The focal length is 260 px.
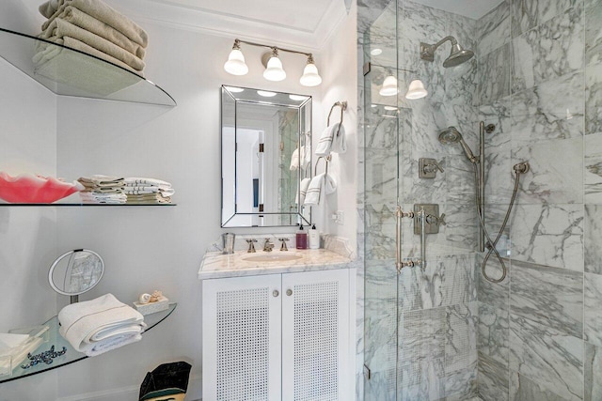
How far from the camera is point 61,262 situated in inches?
60.1

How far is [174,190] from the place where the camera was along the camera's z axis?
186 cm

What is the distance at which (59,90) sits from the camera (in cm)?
156

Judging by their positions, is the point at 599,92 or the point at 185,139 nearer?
the point at 599,92

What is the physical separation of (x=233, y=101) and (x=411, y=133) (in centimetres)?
131

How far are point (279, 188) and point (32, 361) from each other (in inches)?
62.8

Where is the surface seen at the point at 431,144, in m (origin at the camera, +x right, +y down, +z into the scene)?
(0.77, -0.33, 1.53)

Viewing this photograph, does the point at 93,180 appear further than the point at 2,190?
Yes

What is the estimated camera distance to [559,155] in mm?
1352

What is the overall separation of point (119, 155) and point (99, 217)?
0.43 metres

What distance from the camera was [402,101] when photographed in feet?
4.80

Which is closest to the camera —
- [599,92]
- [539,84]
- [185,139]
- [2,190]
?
[2,190]

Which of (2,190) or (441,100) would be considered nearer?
(2,190)

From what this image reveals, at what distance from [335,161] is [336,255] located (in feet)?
2.29

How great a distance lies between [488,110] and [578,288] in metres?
1.05

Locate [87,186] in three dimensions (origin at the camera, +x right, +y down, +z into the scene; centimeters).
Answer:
(-119, -8, 146)

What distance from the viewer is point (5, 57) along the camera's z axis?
3.67 ft

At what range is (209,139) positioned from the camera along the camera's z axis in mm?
1949

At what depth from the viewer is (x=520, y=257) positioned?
152cm

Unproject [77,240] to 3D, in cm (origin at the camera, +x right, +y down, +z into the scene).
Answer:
(-143, 26, 167)

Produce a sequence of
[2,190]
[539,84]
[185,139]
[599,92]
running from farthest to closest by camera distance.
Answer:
1. [185,139]
2. [539,84]
3. [599,92]
4. [2,190]

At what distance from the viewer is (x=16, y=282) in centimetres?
127

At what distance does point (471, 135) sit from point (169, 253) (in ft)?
6.97
